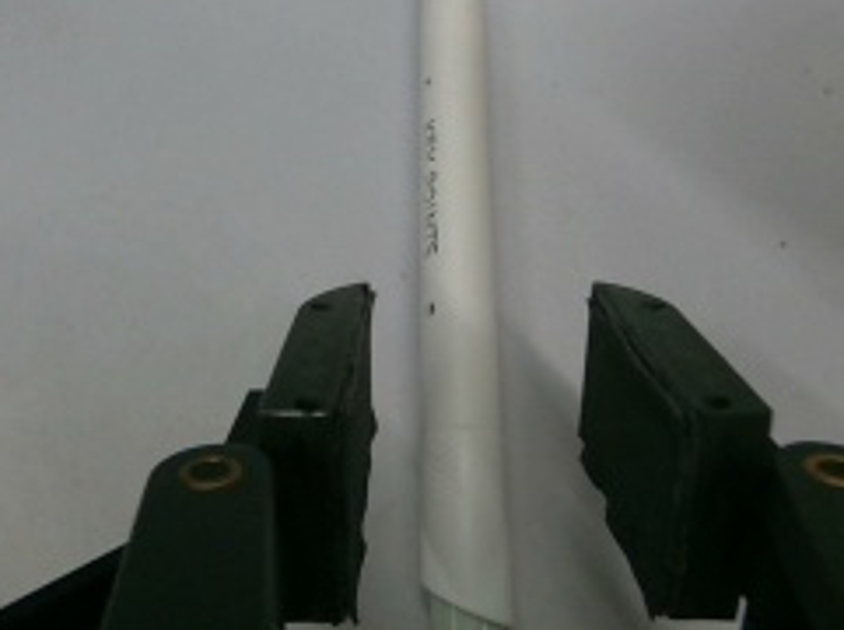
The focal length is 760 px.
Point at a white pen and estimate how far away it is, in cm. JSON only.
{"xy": [464, 526], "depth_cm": 11.0}
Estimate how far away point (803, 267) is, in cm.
13.2
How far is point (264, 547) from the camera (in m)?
0.058
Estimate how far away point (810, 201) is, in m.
0.139
